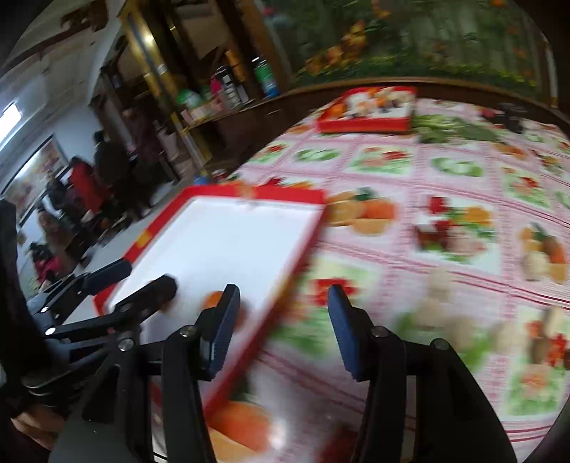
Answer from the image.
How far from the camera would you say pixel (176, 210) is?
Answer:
0.35 m or so.
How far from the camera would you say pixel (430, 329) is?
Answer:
0.12 m or so.
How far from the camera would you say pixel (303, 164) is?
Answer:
0.36 m or so.
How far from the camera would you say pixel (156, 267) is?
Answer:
0.27 m or so.
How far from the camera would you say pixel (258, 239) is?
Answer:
0.25 m or so.
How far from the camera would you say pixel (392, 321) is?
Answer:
0.14 m or so.
